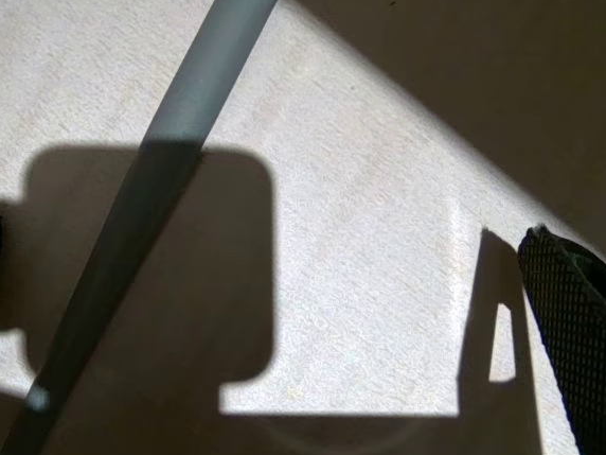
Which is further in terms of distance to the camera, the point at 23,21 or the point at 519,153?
the point at 519,153

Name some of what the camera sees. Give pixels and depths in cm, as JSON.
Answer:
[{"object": "toothbrush", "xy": [117, 237], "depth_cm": 13.3}]

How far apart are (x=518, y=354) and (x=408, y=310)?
26 mm

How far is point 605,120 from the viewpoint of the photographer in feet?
0.522

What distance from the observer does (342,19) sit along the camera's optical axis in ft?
0.480

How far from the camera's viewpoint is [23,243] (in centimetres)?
12.8

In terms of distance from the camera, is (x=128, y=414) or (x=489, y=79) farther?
(x=489, y=79)

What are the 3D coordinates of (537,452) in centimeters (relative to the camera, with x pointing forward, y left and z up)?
(15.1, -4.9, -4.8)

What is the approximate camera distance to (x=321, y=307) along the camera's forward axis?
14.2 cm

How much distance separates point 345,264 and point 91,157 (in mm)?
56

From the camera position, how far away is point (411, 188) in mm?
148

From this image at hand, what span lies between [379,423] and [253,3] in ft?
0.294

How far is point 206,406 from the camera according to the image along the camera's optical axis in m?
0.136

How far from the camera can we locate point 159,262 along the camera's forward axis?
13.5cm

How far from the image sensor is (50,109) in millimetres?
131

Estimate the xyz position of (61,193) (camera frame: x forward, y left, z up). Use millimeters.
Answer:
(130, 47, 7)

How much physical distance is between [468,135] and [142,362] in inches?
3.25
